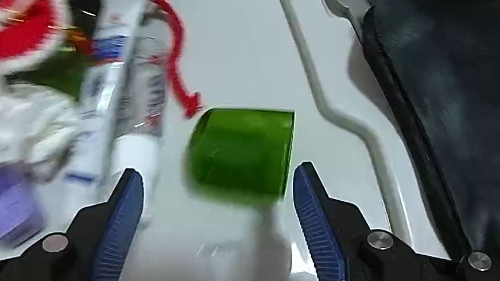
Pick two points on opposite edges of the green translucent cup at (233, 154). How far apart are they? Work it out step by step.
Physical span ≈ 4.4 cm
Opposite edges: (186, 150), (290, 160)
Span in the image = sqrt((290 - 186)^2 + (160 - 150)^2) = 104 px
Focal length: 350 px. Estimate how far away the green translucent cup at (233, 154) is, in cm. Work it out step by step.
Depth = focal length * physical span / span in the image = 350 * 4.4 / 104 = 14.8 cm
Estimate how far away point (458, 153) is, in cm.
13.1
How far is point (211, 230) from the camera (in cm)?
14.7
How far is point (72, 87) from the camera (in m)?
0.156
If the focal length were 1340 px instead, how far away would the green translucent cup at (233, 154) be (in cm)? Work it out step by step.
Depth = focal length * physical span / span in the image = 1340 * 4.4 / 104 = 56.7 cm
